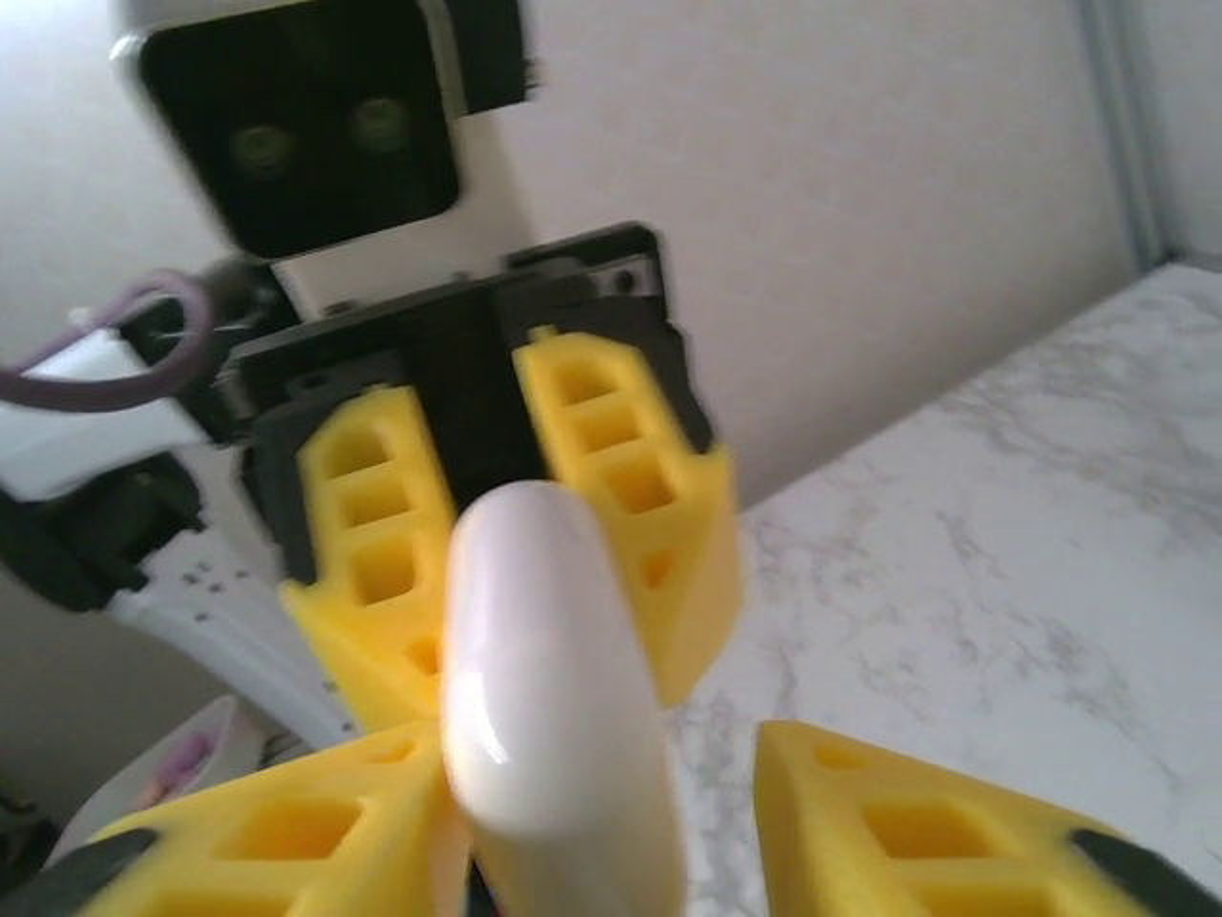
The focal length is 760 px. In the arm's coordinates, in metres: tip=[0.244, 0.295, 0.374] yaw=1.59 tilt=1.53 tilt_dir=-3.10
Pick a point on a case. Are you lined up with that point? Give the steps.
Case: at (545, 690)
Where the gripper would land if lowered straight down: (614, 750)
Offset right in the picture ≈ 0.005 m (measured in the arm's xy plane; from this camera angle, the point appears left of the landing spot)
Offset up in the picture ≈ -0.012 m (measured in the arm's xy plane; from this camera angle, the point appears above the landing spot)
Picture right, in the arm's axes = (cos(yaw), sin(yaw)) = (cos(1.59), sin(1.59)) = (-0.019, 1.000)
Picture up, in the arm's axes = (-sin(yaw), cos(yaw)) = (-1.000, -0.019)
Move = offset right × picture right + offset up × picture up = 0.005 × (-0.019, 1.000) + (-0.012) × (-1.000, -0.019) = (0.012, 0.005) m
New position = tip + move = (0.244, 0.295) + (0.012, 0.005) = (0.256, 0.300) m
Distance to move = √(0.012² + 0.005²) = 0.013 m
Lined up (within 0.02 m)? 0.013 < 0.02, so yes
